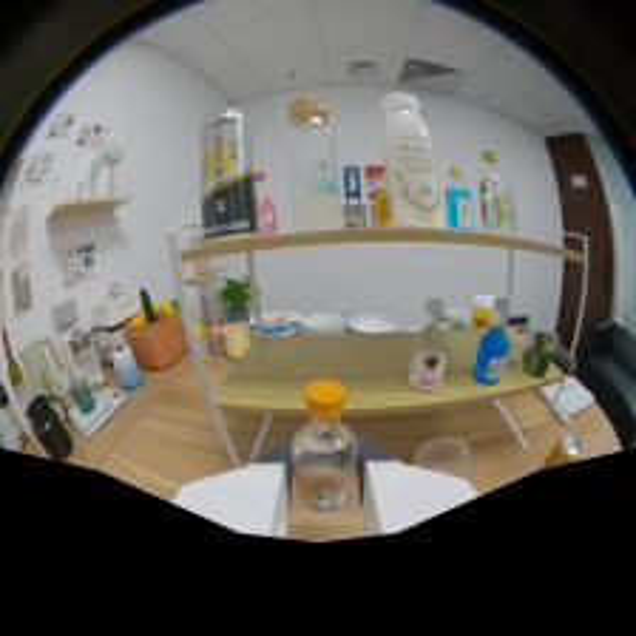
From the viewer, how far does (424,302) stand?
78.81 inches

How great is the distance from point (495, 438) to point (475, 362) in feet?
0.70

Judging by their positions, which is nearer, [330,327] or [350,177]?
[330,327]

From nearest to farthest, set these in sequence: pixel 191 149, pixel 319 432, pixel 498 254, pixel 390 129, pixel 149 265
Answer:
1. pixel 319 432
2. pixel 390 129
3. pixel 149 265
4. pixel 191 149
5. pixel 498 254

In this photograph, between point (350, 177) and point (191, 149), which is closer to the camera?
point (191, 149)

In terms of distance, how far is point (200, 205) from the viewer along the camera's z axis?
1.40m

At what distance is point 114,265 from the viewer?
0.76 meters

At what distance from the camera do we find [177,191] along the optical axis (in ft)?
3.73

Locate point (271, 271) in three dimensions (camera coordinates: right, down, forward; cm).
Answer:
(-39.6, -41.1, 204.0)

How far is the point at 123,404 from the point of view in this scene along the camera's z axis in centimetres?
46.2

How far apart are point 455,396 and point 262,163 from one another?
84.99 inches

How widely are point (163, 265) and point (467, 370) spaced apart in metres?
1.36

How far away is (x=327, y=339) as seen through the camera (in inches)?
15.98

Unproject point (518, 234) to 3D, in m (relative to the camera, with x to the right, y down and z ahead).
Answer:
(1.923, -0.825, 1.674)

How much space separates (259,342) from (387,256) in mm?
1730

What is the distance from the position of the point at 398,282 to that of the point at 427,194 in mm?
1900

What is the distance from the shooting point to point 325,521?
0.785 feet

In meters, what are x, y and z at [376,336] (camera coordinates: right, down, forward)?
(0.095, 0.027, 0.400)

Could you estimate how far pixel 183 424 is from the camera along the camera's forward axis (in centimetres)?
42.6

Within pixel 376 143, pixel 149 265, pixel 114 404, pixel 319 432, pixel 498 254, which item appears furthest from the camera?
pixel 498 254

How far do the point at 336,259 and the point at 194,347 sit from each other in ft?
6.00

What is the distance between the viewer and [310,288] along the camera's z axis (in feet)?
6.75

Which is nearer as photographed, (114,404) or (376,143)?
(114,404)
